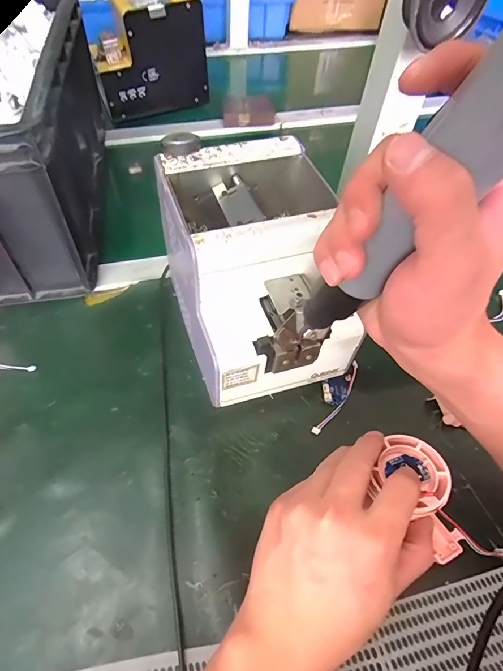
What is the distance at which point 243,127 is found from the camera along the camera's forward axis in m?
0.684

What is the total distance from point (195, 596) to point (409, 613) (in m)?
0.144

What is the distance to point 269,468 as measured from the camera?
302mm

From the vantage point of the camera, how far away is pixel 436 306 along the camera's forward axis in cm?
16.7

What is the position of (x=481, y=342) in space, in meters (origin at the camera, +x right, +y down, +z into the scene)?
(0.111, 0.005, 0.192)

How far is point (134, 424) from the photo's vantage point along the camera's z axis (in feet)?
1.049

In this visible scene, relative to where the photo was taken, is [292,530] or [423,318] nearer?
[423,318]

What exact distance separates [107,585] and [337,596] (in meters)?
0.162

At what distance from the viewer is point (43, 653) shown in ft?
0.695

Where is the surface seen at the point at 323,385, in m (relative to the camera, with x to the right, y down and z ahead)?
(0.066, 0.049, 0.353)

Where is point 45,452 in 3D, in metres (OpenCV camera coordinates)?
(-0.175, 0.100, 0.299)

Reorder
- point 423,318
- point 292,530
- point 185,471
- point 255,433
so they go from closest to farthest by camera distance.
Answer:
point 423,318
point 292,530
point 185,471
point 255,433

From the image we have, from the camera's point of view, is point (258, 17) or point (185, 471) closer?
point (185, 471)

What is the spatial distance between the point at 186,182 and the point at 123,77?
471 mm

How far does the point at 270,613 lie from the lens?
0.188 m

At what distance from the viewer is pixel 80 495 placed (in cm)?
27.6

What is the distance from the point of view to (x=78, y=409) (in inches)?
13.02

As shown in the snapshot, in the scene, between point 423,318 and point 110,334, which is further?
point 110,334

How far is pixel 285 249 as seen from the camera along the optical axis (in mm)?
275

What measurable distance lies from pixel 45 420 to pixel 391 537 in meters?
0.290

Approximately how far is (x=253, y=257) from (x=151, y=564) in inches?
8.97

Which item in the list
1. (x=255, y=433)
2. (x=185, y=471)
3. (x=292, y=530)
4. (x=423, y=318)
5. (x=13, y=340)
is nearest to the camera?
(x=423, y=318)

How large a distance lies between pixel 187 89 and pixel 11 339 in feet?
1.871
